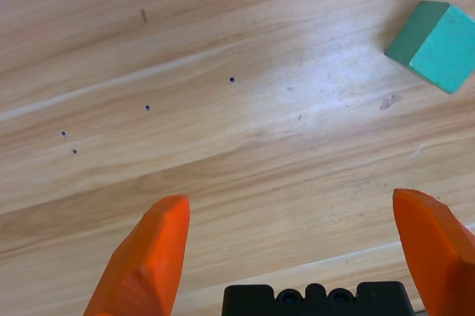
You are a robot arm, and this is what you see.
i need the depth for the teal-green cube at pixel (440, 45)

Somewhere near 20.7 cm.

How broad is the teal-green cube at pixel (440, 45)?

Probably around 5.5 cm.

